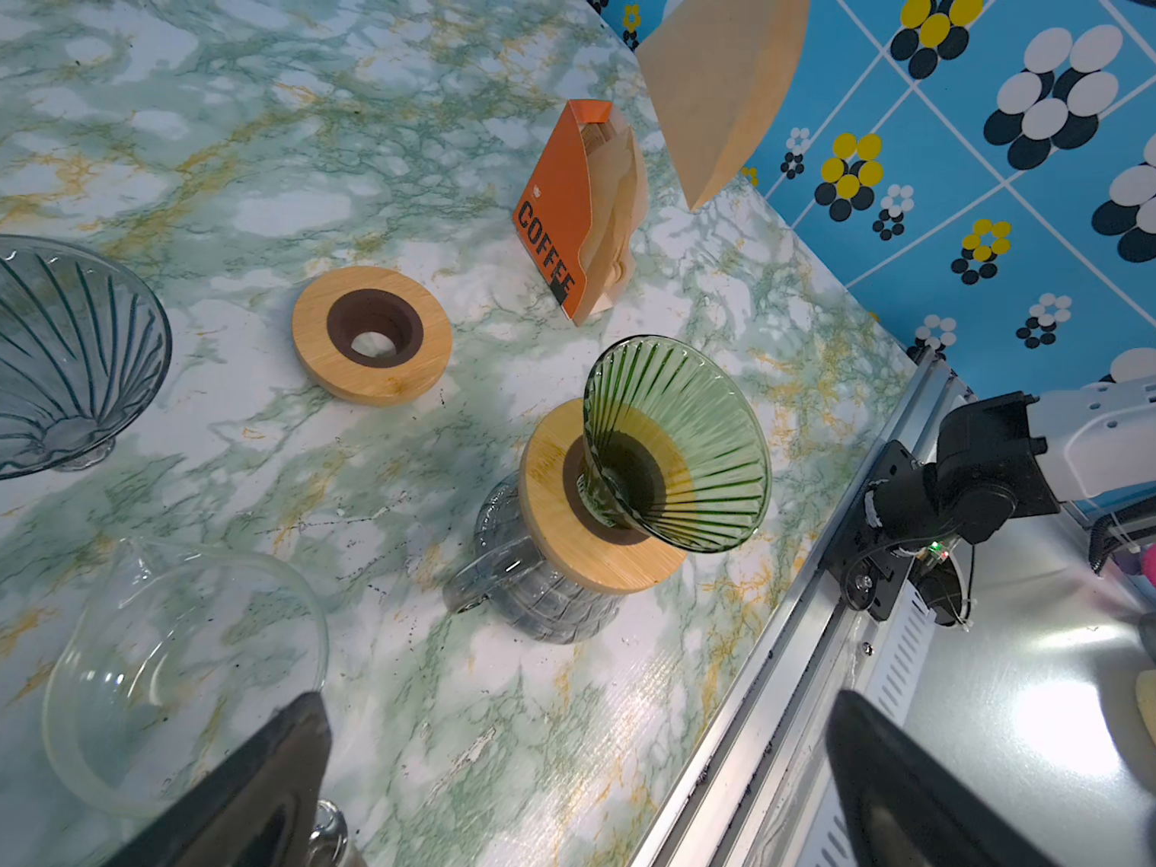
Can I get the width of the orange-backed holder @ (581, 204) in inches? Digits only.

4

Give me the depth of the orange-backed holder @ (581, 204). (in inches) Digits only.

16

